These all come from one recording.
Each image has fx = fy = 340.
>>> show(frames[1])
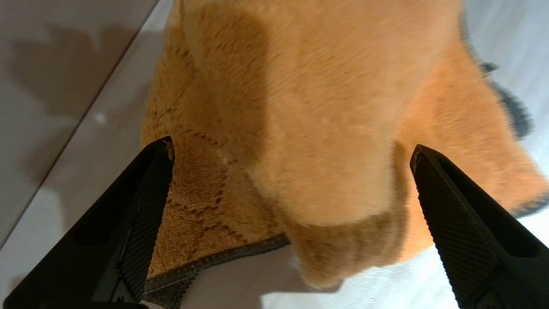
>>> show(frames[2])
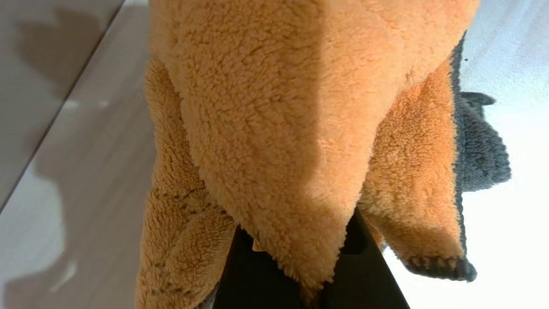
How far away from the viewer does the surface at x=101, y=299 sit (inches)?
about 5.6 inches

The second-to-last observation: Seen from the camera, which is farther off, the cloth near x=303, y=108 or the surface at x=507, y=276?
the cloth near x=303, y=108

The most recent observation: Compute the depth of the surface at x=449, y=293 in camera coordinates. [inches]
about 5.8 inches

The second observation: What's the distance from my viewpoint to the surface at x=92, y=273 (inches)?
about 5.6 inches

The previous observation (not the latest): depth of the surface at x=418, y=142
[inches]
about 5.3 inches

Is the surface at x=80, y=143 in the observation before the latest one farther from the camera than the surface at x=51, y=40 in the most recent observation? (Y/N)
Y

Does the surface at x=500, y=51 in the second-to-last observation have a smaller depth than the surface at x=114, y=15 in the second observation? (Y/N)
N

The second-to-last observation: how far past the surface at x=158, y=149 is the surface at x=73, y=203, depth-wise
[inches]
about 2.1 inches

